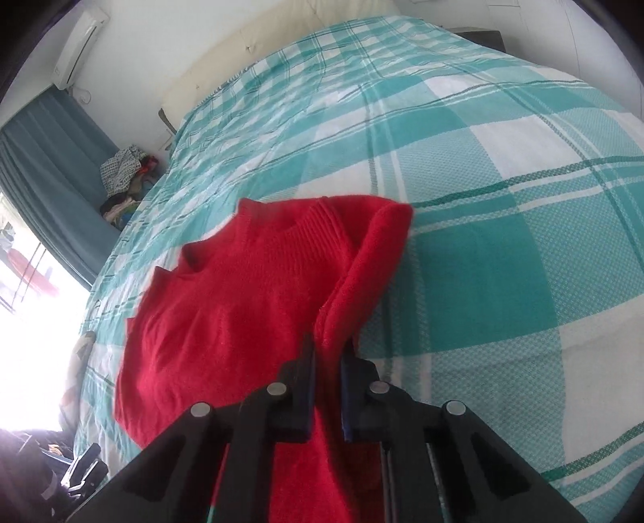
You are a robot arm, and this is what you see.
What's the depth to pixel x=252, y=300?
Answer:
16.6cm.
Can you tell how far pixel x=235, y=277 is from the camera?
Answer:
19.4cm.
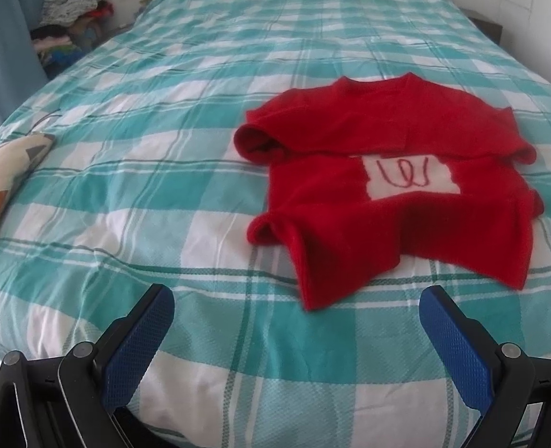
What's the depth to pixel x=361, y=242?
Answer:
25.1cm.
Can you tell how far pixel x=217, y=313 is from the camera?
Answer:
25.4cm.
